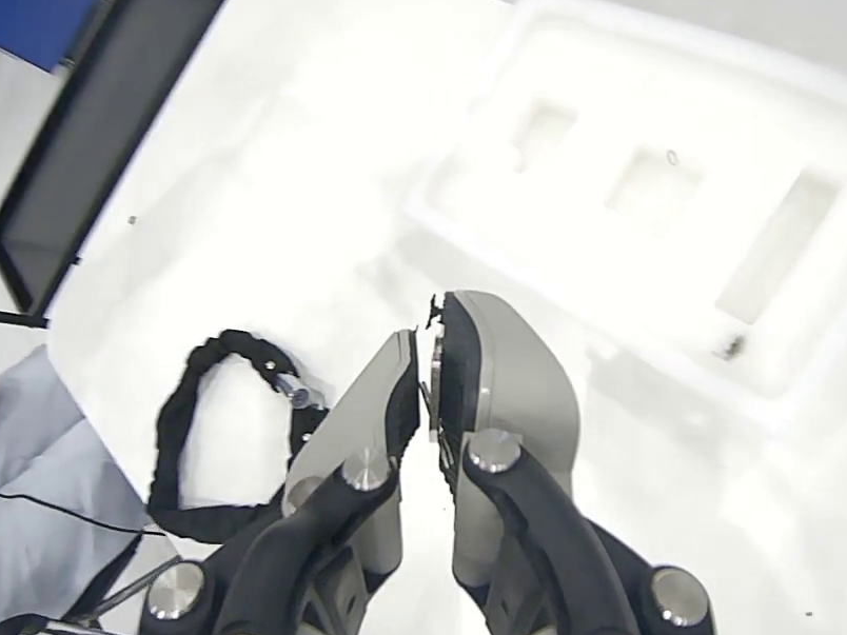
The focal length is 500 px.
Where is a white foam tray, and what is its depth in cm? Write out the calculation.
Location: (722, 201)
Opposite edges: (600, 329), (761, 46)
Size in the image = sqrt((761 - 600)^2 + (329 - 46)^2) = 326 px
True size ≈ 20.6 cm
Distance = focal length * true size / size in the image = 500 * 20.6 / 326 = 31.6 cm
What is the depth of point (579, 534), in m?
0.075
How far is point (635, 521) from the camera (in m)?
0.338
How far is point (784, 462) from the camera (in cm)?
30.7
